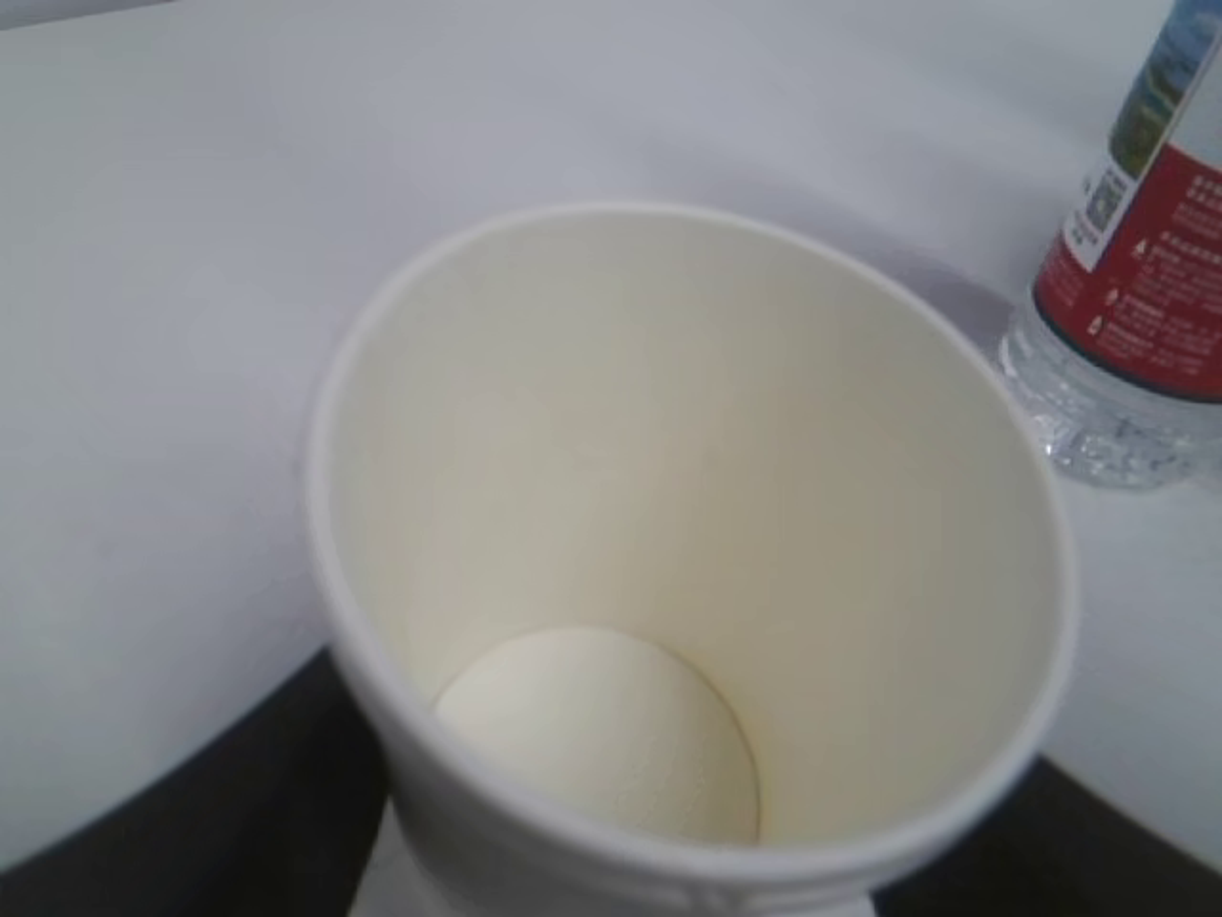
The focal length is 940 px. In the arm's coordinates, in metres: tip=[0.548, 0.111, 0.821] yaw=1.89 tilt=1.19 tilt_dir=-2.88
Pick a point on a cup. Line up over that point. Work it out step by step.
Cup: pixel (688, 575)
Where the gripper would land: (593, 803)
Error right in the image ~ 0.012 m
Error up in the image ~ 0.026 m
Image right, in the arm's axes = (cos(yaw), sin(yaw)) = (cos(1.89), sin(1.89)) = (-0.314, 0.949)
Image up, in the arm's axes = (-sin(yaw), cos(yaw)) = (-0.949, -0.314)
Move = error right * image right + error up * image up = 0.012 * (-0.314, 0.949) + 0.026 * (-0.949, -0.314) = (-0.028, 0.003) m
New position = tip + move = (0.548, 0.111) + (-0.028, 0.003) = (0.520, 0.114) m
Length of the move = sqrt((-0.028)**2 + 0.003**2) = 0.028 m
Lined up before the move (within 0.02 m)? 0.028 >= 0.02, so no
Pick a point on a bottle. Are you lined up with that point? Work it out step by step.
Bottle: pixel (1146, 251)
Where the gripper would land: (593, 803)
Error right in the image ~ 0.115 m
Error up in the image ~ 0.113 m
Image right, in the arm's axes = (cos(yaw), sin(yaw)) = (cos(1.89), sin(1.89)) = (-0.314, 0.949)
Image up, in the arm's axes = (-sin(yaw), cos(yaw)) = (-0.949, -0.314)
Move = error right * image right + error up * image up = 0.115 * (-0.314, 0.949) + 0.113 * (-0.949, -0.314) = (-0.143, 0.074) m
New position = tip + move = (0.548, 0.111) + (-0.143, 0.074) = (0.405, 0.185) m
Length of the move = sqrt((-0.143)**2 + 0.074**2) = 0.161 m
Lined up (within 0.02 m)? 0.161 >= 0.02, so no
